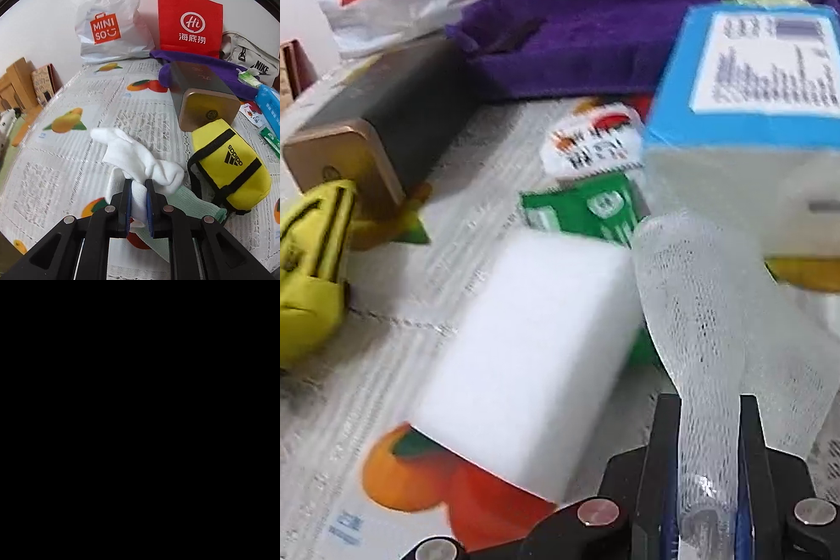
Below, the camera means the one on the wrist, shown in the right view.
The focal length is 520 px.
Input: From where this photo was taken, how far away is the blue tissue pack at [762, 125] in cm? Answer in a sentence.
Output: Along the camera's viewing axis, the blue tissue pack at [762, 125] is 17.1 centimeters out.
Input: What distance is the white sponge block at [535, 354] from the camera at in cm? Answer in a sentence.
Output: The camera sees the white sponge block at [535, 354] at a depth of 15.3 centimeters.
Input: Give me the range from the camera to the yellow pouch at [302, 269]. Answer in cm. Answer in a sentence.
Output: Measured from the camera, the yellow pouch at [302, 269] is 23.7 centimeters away.
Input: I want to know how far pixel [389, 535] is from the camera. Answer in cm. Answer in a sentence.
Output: The estimated depth of pixel [389, 535] from the camera is 16.3 centimeters.
